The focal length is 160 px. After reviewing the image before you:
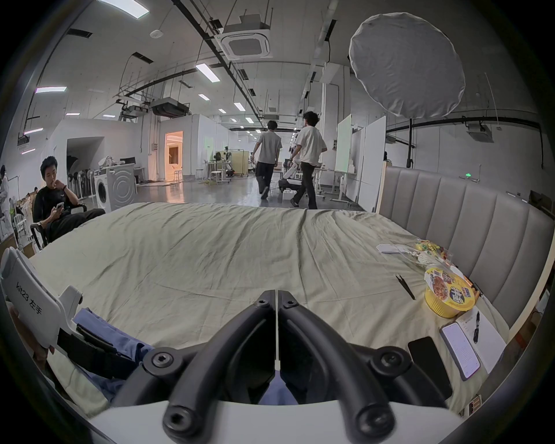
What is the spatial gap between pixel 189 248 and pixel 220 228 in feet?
0.648

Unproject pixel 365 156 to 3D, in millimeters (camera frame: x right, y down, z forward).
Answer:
(1802, -1359, 2898)

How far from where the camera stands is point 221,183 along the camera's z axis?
558.1 cm

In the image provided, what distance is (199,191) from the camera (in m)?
4.298

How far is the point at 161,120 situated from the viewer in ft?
18.041

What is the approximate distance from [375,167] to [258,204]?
7.686ft

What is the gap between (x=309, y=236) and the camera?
650 millimetres

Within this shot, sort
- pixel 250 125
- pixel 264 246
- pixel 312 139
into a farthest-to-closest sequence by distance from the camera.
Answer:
pixel 250 125
pixel 312 139
pixel 264 246

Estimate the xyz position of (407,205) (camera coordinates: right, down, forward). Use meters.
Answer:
(0.733, -0.095, 0.736)

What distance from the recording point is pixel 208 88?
516.6cm

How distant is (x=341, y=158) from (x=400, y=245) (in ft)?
12.441

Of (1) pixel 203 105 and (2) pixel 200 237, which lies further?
(1) pixel 203 105

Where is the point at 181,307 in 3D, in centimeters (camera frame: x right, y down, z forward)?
(-20.0, 17.7, 27.1)

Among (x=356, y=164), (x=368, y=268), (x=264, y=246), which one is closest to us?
(x=368, y=268)

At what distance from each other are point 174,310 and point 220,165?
690.9cm

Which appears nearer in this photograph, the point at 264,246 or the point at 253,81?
the point at 264,246

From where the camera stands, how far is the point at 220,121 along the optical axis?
6771 mm

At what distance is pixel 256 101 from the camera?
663.0 cm

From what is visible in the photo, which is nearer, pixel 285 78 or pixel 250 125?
pixel 285 78

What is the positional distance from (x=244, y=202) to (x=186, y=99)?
637.3 centimetres

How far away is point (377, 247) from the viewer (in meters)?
0.564

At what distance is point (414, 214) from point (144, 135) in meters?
8.911

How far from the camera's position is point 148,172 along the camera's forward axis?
18.345ft
